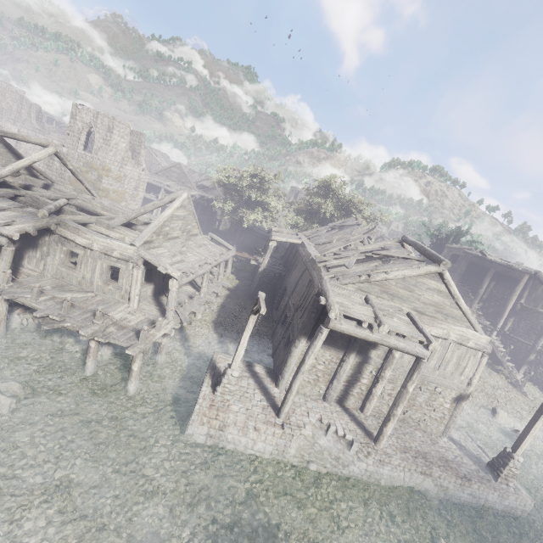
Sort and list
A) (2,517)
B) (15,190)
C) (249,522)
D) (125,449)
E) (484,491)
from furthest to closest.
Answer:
(15,190), (484,491), (125,449), (249,522), (2,517)

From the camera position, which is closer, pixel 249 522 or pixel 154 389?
pixel 249 522

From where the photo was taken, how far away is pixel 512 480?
12.8 m

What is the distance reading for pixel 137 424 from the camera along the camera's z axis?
35.5ft

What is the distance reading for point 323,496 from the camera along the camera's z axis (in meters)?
10.4

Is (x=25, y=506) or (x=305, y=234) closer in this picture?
(x=25, y=506)

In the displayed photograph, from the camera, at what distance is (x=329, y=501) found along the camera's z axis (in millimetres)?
10320

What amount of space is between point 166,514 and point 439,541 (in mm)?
9886

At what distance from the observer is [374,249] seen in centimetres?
1546

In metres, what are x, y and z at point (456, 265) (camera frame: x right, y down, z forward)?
(18.35, -0.63, 27.00)

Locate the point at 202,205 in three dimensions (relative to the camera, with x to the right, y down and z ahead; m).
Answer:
(-10.92, -10.38, 42.88)

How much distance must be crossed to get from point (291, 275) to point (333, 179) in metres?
16.5

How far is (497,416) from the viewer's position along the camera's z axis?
18.5 metres

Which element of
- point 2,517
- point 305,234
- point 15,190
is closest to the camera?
point 2,517

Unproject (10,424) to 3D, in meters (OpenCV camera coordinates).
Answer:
(-8.96, 5.26, 9.33)

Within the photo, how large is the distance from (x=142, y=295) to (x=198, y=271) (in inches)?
131

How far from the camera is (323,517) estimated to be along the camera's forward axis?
9.67 m

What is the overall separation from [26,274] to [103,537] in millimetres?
13031

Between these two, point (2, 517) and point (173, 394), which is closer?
point (2, 517)

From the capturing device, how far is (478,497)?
12219 millimetres

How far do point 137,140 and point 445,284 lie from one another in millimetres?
35452

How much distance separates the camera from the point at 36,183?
20547 mm

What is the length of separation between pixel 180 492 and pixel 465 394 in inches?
563
